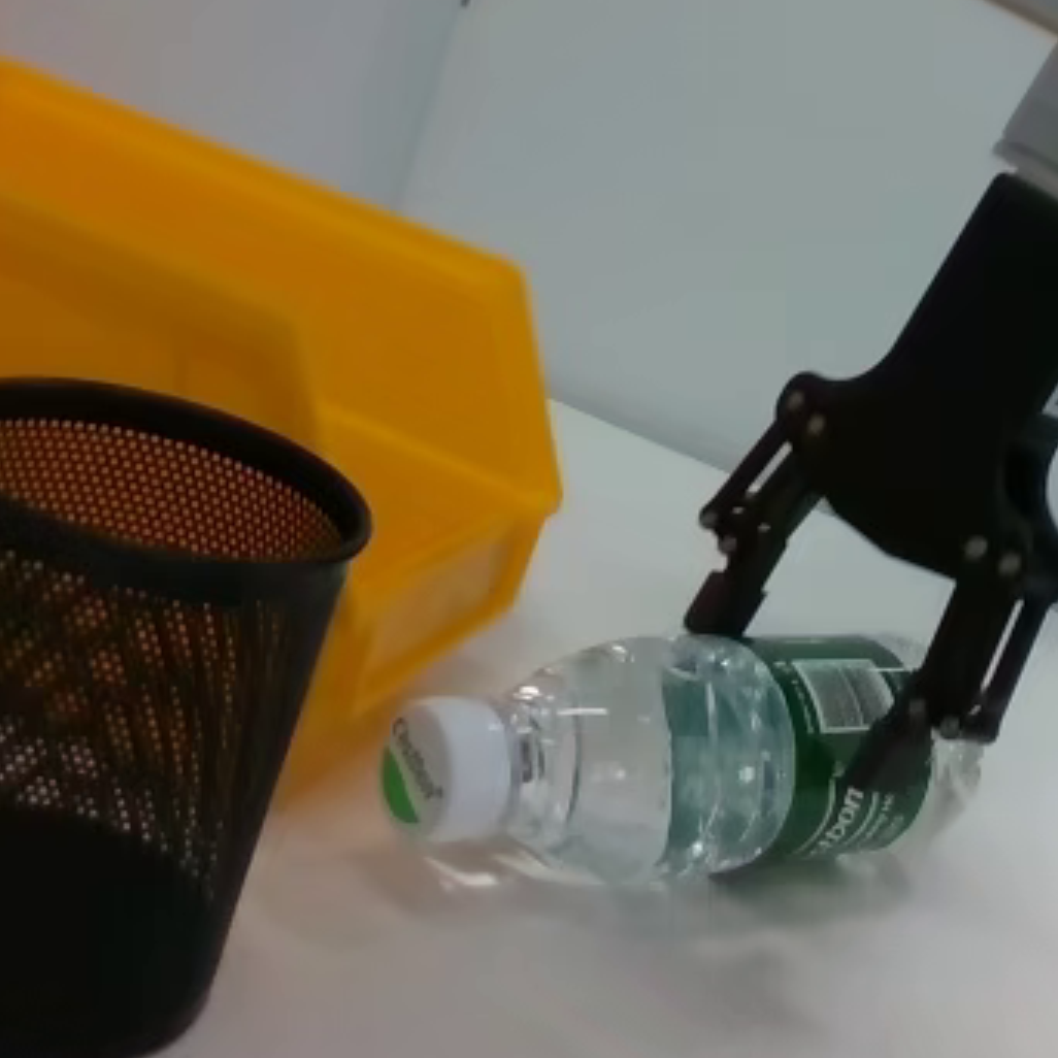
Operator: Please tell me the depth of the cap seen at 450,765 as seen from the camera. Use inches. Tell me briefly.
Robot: From the lens, the cap seen at 450,765 is about 16.7 inches away.
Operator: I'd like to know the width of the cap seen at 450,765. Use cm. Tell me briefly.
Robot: The cap seen at 450,765 has a width of 3.0 centimetres.
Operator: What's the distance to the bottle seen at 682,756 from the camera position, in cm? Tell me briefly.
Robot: The bottle seen at 682,756 appears at a camera distance of 45.7 centimetres.
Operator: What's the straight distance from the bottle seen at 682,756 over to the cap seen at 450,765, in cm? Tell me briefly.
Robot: Going straight from the bottle seen at 682,756 to the cap seen at 450,765 covers 6.2 centimetres.
